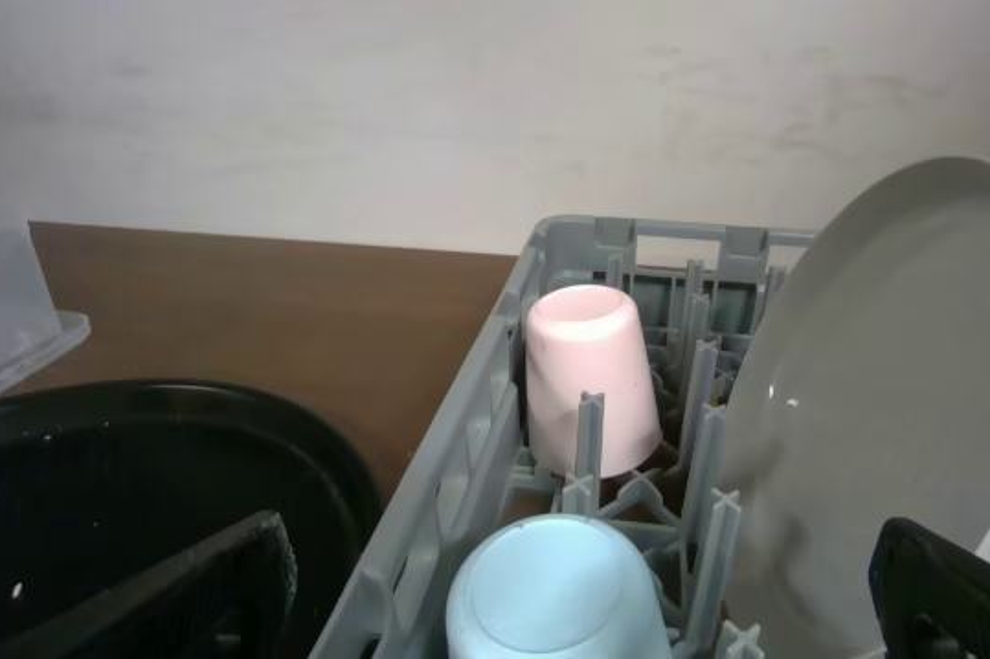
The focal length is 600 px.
How far are you from the plate at (911, 395)? Measure from the fingertips.
1: 16.9 centimeters
2: 9.4 centimeters
Answer: 1
By how much should the gripper move forward to bring its tips level with the pink cup at (585, 335)?
1: 5.4 centimeters
2: 35.5 centimeters
3: 10.1 centimeters
4: 18.9 centimeters
Answer: 4
side-to-side offset of the pink cup at (585, 335) from fingertips
(Unit: cm)
Answer: 0.4 centimeters to the right
